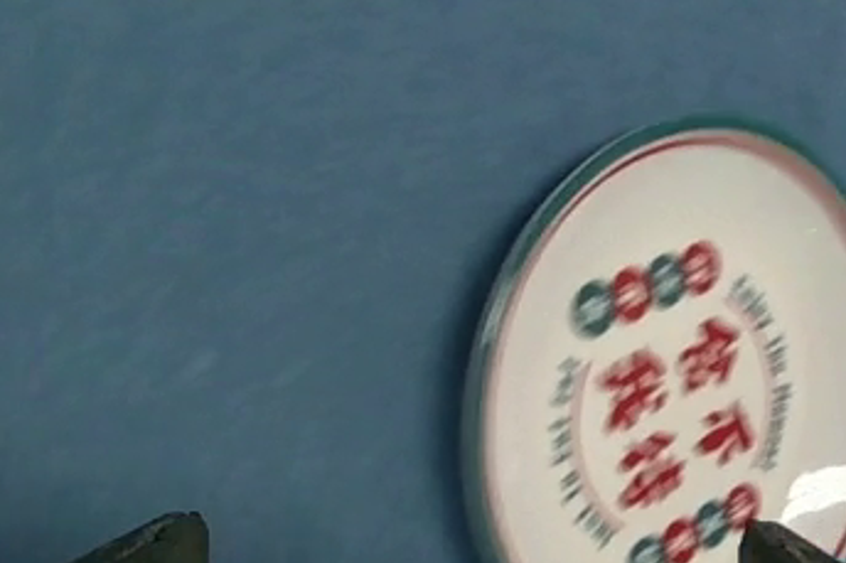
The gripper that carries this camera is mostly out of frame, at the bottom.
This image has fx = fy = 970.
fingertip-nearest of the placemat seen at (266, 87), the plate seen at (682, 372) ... placemat
